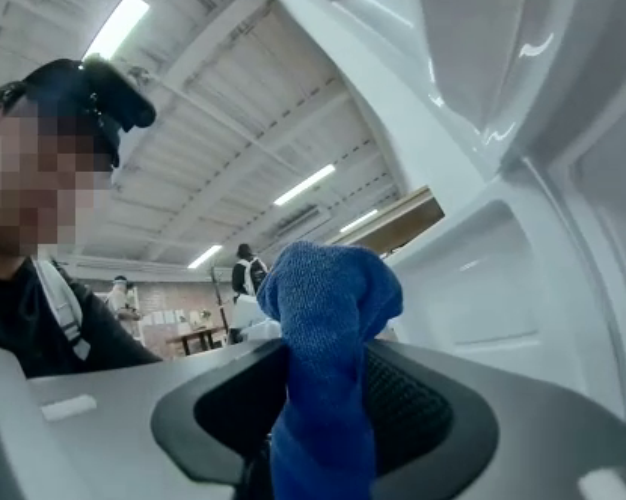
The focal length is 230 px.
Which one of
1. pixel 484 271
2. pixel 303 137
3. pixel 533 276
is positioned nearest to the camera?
pixel 533 276

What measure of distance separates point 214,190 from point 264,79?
1.94 meters

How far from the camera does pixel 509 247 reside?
20.0 cm

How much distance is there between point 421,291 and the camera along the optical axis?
0.35 m

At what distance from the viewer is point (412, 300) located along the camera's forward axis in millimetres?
364

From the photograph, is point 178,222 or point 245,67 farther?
point 178,222

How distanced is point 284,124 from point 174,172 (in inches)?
70.66

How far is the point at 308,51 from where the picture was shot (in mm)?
2054

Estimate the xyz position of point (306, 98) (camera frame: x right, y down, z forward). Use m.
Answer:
(-0.109, -2.048, 2.700)

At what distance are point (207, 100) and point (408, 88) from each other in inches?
108.79

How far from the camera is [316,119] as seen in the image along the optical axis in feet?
9.27

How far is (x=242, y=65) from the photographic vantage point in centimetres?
198.7

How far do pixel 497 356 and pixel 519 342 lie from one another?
0.148 feet

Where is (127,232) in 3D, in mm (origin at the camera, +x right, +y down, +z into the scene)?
(-3583, -270, 3761)

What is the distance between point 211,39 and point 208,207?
8.693 feet

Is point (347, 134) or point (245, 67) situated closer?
point (245, 67)

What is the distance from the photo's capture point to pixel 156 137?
238.7 centimetres

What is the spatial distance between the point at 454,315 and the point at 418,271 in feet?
0.29

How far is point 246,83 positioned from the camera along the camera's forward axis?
2220mm

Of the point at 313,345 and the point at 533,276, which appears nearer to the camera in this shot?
the point at 313,345

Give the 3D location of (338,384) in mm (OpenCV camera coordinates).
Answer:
(11, 60, 93)

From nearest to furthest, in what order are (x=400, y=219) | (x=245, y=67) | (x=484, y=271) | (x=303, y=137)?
1. (x=484, y=271)
2. (x=400, y=219)
3. (x=245, y=67)
4. (x=303, y=137)

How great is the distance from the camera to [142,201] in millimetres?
3260
